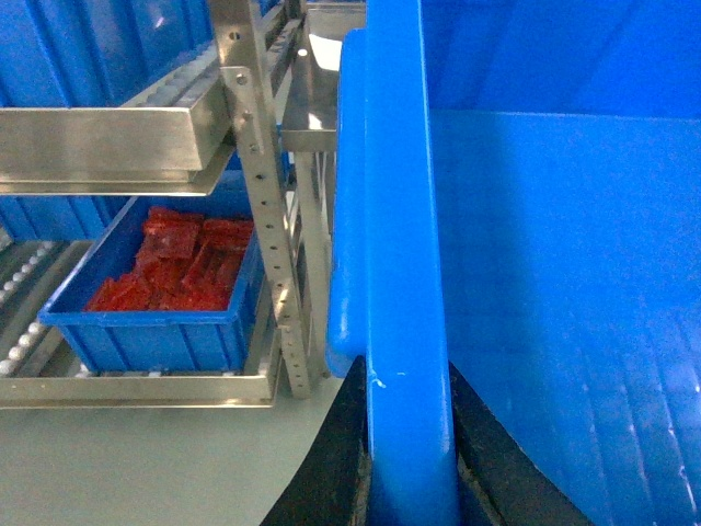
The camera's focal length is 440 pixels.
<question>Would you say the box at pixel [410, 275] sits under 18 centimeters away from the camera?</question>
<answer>yes</answer>
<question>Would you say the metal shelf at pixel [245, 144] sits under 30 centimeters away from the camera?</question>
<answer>no</answer>
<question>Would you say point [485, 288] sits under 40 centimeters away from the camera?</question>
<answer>yes</answer>
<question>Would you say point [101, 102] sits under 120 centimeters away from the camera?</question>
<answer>yes</answer>
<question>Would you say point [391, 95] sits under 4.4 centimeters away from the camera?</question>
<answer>no</answer>
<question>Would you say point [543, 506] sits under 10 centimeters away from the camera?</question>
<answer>yes</answer>
